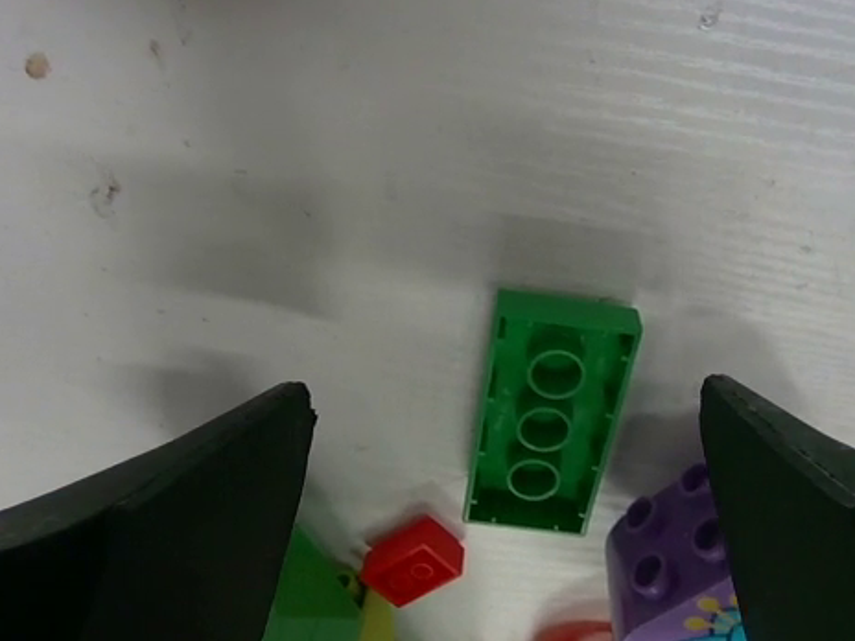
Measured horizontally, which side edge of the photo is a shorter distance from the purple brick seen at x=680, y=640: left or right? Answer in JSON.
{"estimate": "right"}

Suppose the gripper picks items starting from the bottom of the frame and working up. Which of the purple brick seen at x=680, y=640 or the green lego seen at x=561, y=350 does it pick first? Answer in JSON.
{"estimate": "the purple brick"}

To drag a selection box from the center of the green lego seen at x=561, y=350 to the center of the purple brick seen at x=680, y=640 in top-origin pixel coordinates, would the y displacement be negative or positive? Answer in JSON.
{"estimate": "positive"}

